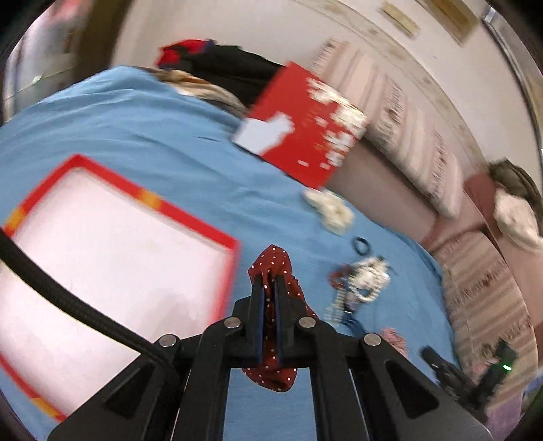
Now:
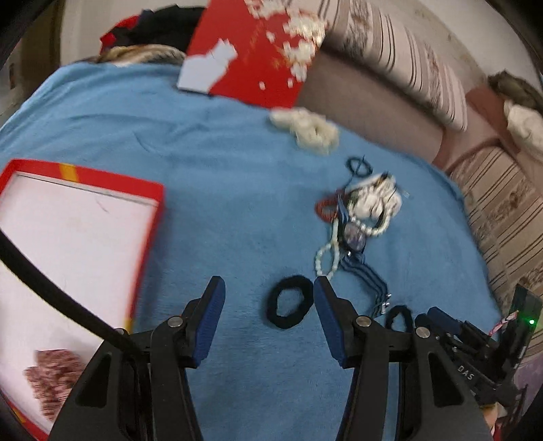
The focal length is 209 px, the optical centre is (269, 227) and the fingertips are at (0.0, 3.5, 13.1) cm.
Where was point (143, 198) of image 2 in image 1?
[222, 247]
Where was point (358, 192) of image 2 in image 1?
[359, 269]
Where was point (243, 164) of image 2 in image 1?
[285, 235]
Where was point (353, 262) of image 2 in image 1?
[348, 318]
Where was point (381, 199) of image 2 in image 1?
[374, 277]
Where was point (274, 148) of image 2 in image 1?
[306, 223]
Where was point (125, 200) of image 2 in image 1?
[202, 243]
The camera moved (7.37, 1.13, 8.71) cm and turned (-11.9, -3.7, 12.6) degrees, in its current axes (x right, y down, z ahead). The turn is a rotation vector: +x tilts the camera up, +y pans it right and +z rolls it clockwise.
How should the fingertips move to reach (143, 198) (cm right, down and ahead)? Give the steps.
Match in image 1: (222, 247)
Lens distortion: too large to triangulate
Depth ≈ 17.0 cm
Right of the camera ≈ -11.9 cm
Down from the camera ≈ -2.7 cm
Offset = (right, down, depth) - fingertips = (-11.9, -2.7, 17.0) - (0.0, 3.5, 13.1) = (-11.9, -6.2, 3.9) cm
Between the fingers? no
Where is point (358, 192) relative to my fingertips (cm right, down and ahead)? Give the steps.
Match in image 1: (359, 269)
Lens distortion: too large to triangulate
Depth ≈ 26.8 cm
Right of the camera ≈ 12.2 cm
Down from the camera ≈ -4.8 cm
Offset = (right, down, depth) - fingertips = (12.2, -4.8, 26.8) - (0.0, 3.5, 13.1) = (12.2, -8.3, 13.7) cm
Between the fingers? no
